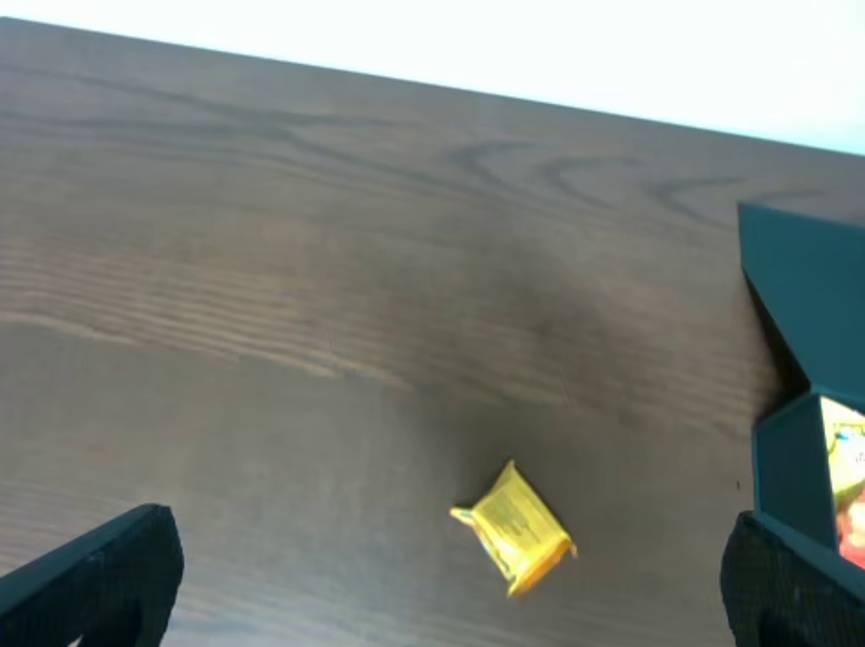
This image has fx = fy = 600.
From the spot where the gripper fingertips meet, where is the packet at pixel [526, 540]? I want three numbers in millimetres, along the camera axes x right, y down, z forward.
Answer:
(53, 106, 296)
